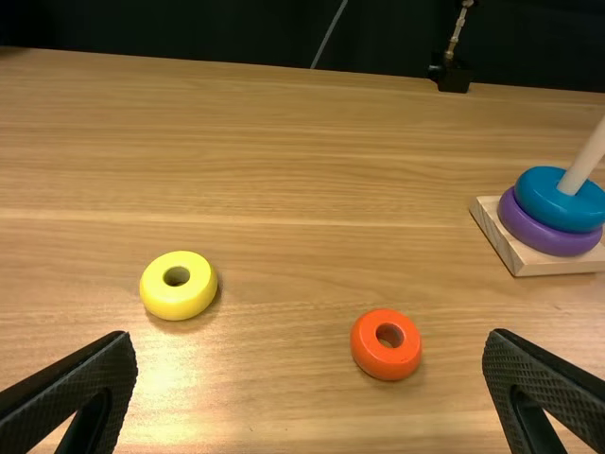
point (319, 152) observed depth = 397 mm
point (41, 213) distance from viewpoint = 291 mm
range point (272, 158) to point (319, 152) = 52 mm
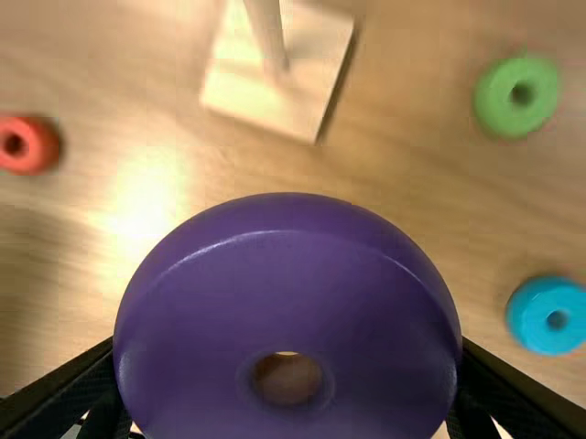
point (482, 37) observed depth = 249 mm
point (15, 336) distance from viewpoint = 295 mm
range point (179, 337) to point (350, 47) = 243 mm
